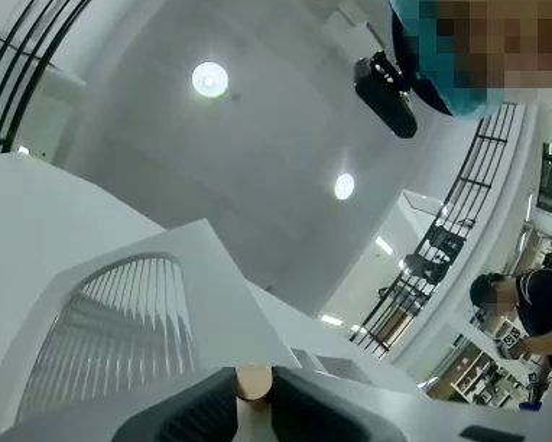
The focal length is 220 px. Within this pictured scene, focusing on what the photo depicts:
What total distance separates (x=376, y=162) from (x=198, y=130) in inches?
156.62

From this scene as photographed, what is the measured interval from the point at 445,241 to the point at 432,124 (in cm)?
275.5

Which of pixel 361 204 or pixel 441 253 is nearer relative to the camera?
pixel 441 253

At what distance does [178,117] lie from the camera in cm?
349.3

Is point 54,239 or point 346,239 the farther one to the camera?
point 346,239

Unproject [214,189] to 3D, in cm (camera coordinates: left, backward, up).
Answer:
(115.9, -410.0, 61.5)

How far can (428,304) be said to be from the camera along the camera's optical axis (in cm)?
384.4

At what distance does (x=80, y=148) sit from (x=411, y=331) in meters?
6.798

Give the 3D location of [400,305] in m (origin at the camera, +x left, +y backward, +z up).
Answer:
(-2.841, -4.342, -1.784)

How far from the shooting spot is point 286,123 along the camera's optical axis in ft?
14.006

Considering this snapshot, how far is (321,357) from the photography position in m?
0.660

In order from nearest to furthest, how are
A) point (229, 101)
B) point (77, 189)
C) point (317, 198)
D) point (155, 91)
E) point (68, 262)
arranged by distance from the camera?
point (68, 262), point (77, 189), point (155, 91), point (229, 101), point (317, 198)

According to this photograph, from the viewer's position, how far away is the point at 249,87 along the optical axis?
12.499 ft

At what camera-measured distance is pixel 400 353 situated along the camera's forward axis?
3.638 metres

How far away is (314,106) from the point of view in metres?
4.356

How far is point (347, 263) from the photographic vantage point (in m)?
5.630

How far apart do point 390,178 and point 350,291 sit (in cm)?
313.5

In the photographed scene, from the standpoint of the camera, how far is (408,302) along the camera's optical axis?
436.7 centimetres

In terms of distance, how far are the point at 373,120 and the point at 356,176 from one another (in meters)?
1.368

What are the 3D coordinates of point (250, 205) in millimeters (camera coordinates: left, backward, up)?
(506, -4421, 314)

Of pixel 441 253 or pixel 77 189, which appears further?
pixel 441 253

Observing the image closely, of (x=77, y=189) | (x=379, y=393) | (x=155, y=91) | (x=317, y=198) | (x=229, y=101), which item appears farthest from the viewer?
(x=317, y=198)

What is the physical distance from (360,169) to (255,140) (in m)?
2.493
